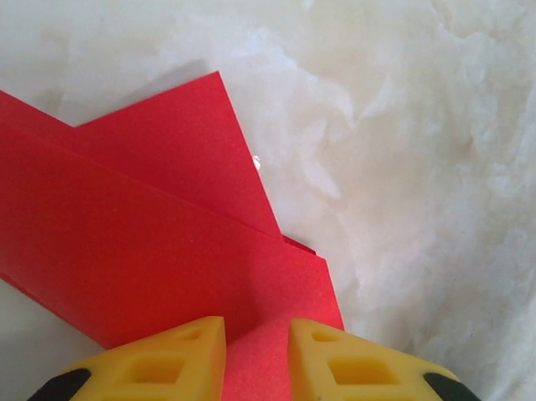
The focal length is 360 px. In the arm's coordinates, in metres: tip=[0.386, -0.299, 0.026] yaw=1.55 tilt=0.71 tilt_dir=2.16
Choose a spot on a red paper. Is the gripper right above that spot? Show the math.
Red paper: at (83, 231)
Where the gripper would land: (246, 327)
Gap right in the picture ≈ -0.040 m
Gap up in the picture ≈ 0.030 m
Picture right, in the arm's axes = (cos(yaw), sin(yaw)) = (cos(1.55), sin(1.55)) = (0.021, 1.000)
Picture up, in the arm's axes = (-sin(yaw), cos(yaw)) = (-1.000, 0.021)
Move = gap right · picture right + gap up · picture up = -0.040 · (0.021, 1.000) + 0.030 · (-1.000, 0.021) = (-0.031, -0.039) m
Target = tip + move = (0.386, -0.299) + (-0.031, -0.039) = (0.355, -0.338) m
Distance to move = √((-0.031)² + (-0.039)²) = 0.050 m
Lined up (within 0.02 m)? 0.050 ≥ 0.02, so no
